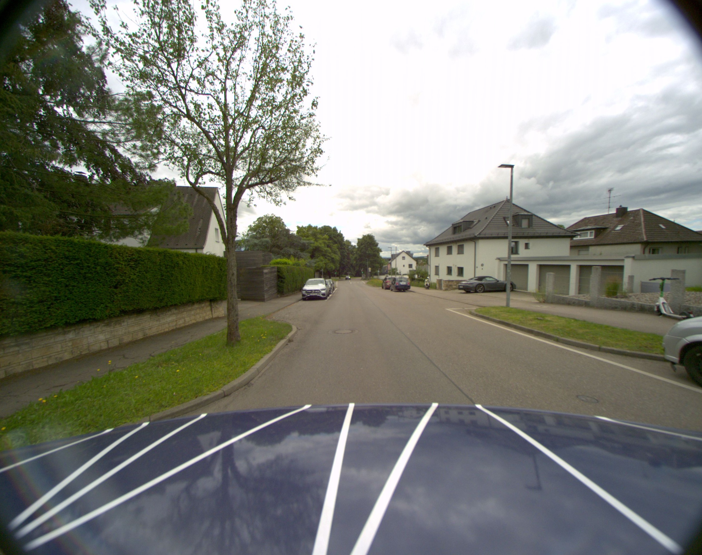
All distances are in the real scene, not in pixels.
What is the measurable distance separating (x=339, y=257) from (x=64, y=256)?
217 ft

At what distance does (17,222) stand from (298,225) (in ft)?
241

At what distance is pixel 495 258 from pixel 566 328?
873 inches

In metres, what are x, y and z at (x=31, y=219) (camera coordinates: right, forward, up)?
(-7.21, 5.54, 1.36)

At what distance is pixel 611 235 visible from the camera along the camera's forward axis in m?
30.7

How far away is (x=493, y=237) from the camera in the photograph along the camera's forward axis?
26104 millimetres

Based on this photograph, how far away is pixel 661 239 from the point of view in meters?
27.4

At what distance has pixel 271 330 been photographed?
755 centimetres

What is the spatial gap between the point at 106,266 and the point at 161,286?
1646 mm

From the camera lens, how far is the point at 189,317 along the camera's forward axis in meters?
8.64

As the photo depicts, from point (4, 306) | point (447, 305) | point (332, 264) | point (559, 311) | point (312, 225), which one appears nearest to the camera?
point (4, 306)

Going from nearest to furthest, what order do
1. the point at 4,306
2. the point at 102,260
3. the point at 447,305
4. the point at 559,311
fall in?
1. the point at 4,306
2. the point at 102,260
3. the point at 559,311
4. the point at 447,305

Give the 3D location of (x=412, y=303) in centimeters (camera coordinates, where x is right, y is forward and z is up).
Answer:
(388, 1589, -149)

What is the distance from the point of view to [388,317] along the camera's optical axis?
10550mm

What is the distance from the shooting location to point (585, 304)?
10.3 m

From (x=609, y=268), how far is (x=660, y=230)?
25603 mm

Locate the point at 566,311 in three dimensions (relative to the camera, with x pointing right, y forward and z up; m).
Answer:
(9.12, 10.48, -1.32)

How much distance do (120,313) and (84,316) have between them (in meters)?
0.79

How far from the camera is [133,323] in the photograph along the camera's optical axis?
6.38m

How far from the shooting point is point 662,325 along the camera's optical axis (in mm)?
7055

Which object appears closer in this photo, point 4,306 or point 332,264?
point 4,306

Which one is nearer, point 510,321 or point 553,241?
point 510,321

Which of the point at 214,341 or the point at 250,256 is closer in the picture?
the point at 214,341
